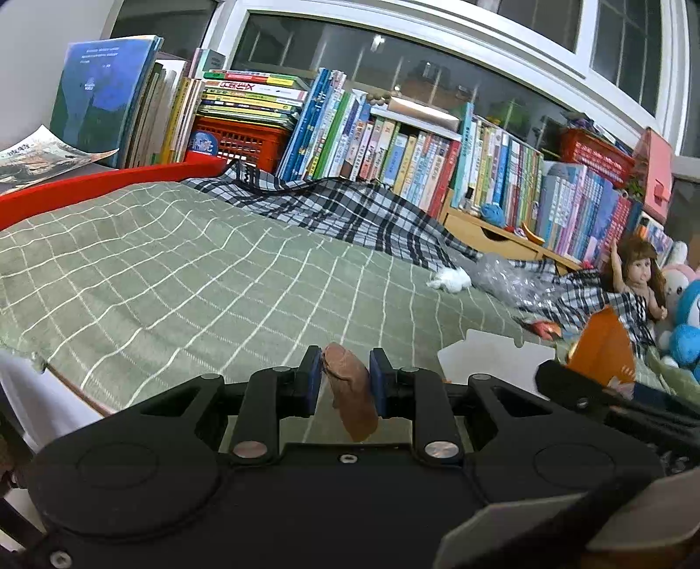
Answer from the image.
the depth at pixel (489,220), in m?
0.680 m
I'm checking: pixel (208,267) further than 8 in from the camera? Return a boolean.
true
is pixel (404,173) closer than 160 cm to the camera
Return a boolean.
true
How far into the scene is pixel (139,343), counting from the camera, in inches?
6.9 in
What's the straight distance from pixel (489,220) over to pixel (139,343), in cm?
69.7 cm
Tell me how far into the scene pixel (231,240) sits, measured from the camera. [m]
0.352 m
